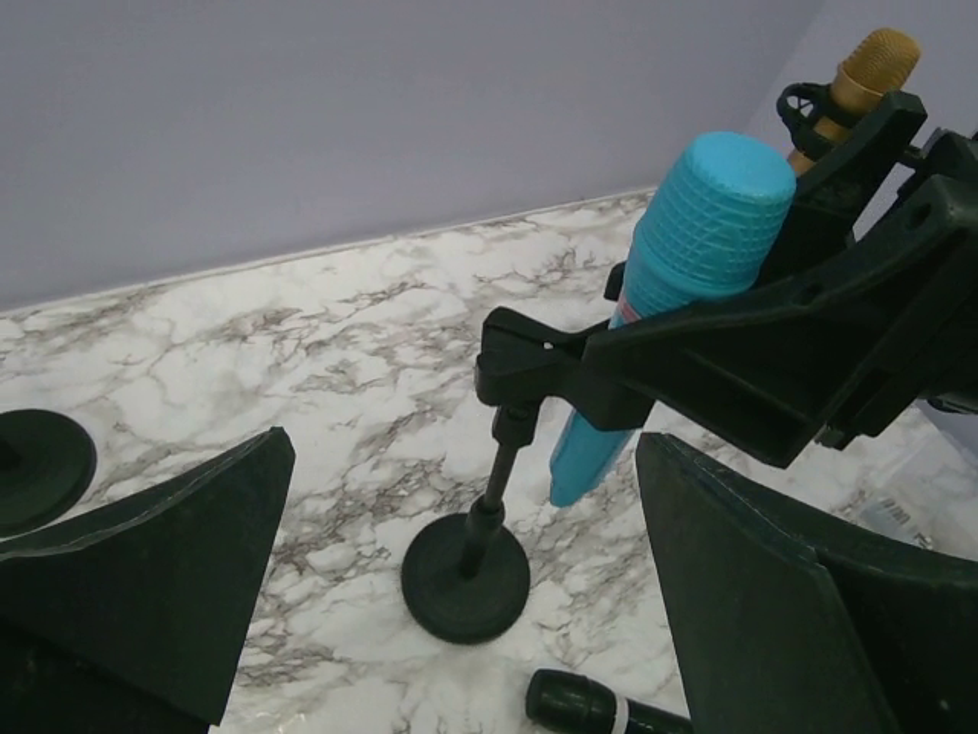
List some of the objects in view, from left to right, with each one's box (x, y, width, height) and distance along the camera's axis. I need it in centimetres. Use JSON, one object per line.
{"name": "black microphone stand", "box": [0, 410, 96, 127], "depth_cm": 48.3}
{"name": "black microphone stand", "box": [402, 92, 576, 552], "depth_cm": 17.1}
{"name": "clear plastic bag", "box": [844, 433, 134, 128], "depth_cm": 67.0}

